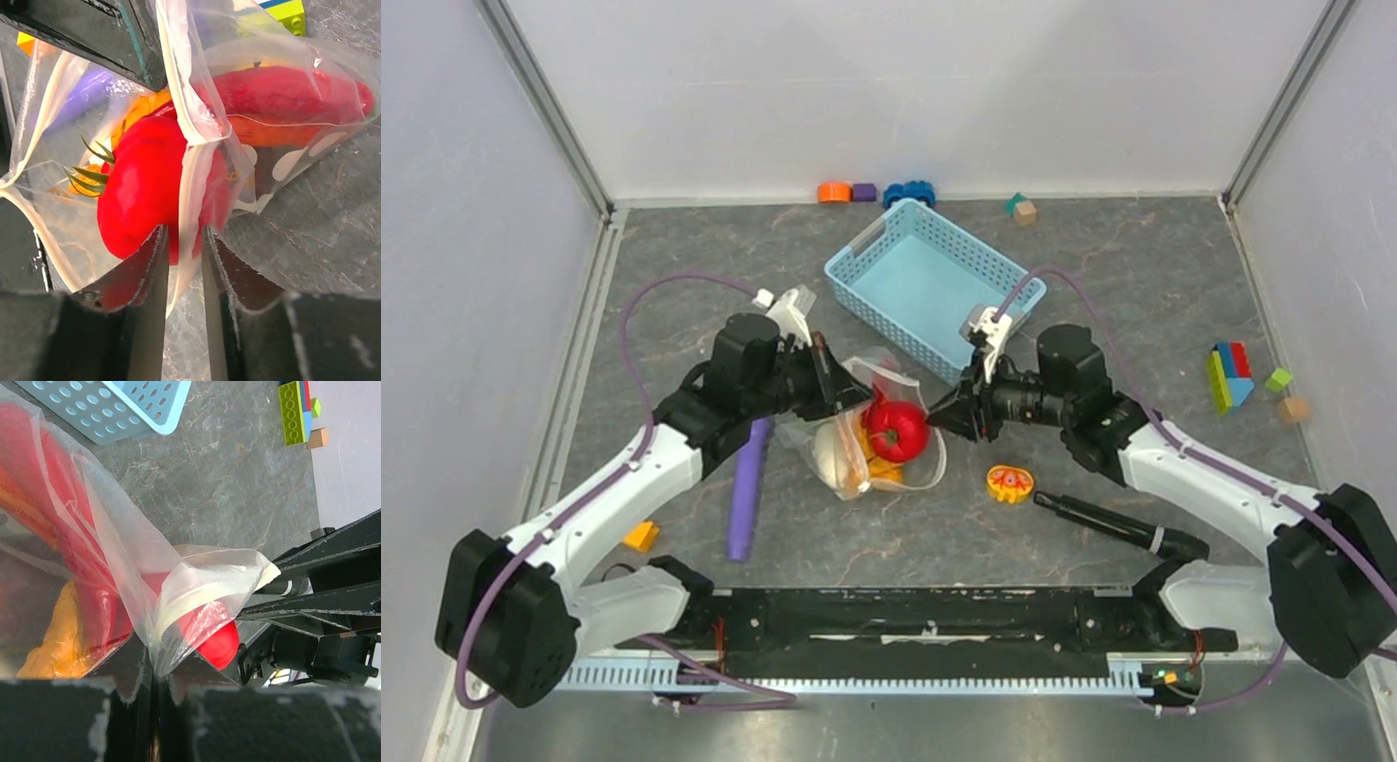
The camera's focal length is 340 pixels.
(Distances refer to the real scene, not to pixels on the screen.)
| dist the spot at pixel (173, 604) to the spot at pixel (218, 585) | 1.6 cm |
| dist the spot at pixel (157, 676) to the spot at pixel (252, 456) | 48.8 cm |
| dist the spot at pixel (364, 471) to the spot at pixel (158, 640) | 69.5 cm |
| measured depth of the spot at pixel (218, 585) | 10.8 cm |
| range to the spot at pixel (173, 604) | 10.1 cm |
| lens-to-spot at pixel (364, 471) distance | 67.4 cm |
| the spot at pixel (252, 456) compared to the spot at pixel (157, 676), nearer | the spot at pixel (157, 676) |
